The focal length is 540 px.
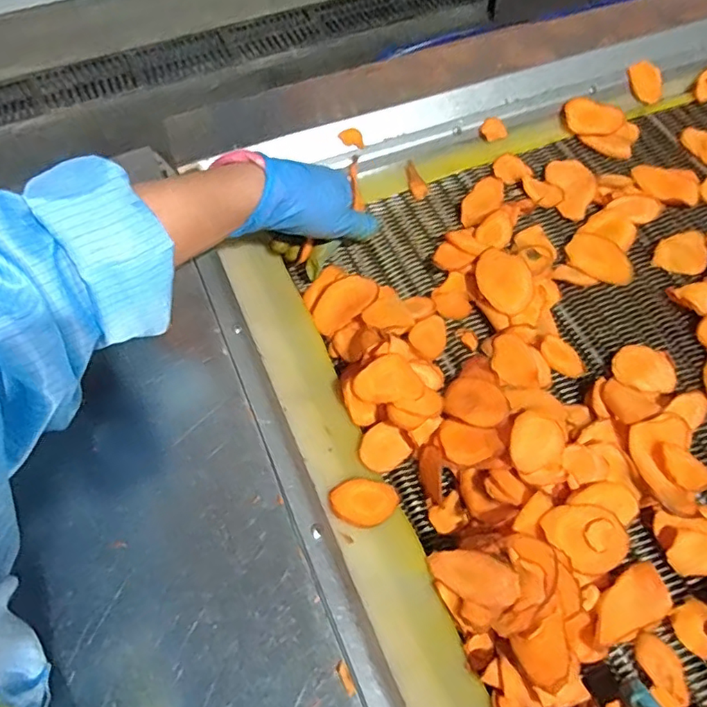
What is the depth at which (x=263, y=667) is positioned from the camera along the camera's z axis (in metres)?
0.307

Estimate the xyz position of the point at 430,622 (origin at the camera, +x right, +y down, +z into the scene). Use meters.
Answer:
(0.049, 0.172, 0.343)

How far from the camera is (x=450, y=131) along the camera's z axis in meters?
0.542

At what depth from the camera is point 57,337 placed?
276mm

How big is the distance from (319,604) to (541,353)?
0.264 m

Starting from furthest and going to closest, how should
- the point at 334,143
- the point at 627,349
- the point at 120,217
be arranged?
the point at 334,143 → the point at 627,349 → the point at 120,217

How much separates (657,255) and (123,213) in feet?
1.485

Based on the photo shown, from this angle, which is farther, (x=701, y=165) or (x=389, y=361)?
(x=701, y=165)

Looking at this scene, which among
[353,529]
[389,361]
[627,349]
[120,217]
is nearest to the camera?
[120,217]

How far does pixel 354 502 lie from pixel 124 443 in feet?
0.535

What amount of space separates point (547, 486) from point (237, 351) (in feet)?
0.806

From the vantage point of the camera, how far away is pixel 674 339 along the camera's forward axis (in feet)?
1.513

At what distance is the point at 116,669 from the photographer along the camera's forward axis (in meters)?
0.306

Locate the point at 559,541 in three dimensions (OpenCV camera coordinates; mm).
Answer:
(142, 129, 368)

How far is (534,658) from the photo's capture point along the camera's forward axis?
1.041 feet

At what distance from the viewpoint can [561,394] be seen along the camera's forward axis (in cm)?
44.2

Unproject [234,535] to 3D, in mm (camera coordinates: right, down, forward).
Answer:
(-75, 115, 339)

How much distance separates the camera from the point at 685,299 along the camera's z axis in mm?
464

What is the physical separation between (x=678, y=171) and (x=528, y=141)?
152mm

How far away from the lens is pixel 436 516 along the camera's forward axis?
397mm

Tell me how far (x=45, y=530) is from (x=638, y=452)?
0.416 meters

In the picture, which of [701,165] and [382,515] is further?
[701,165]

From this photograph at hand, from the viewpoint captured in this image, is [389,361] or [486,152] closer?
[389,361]
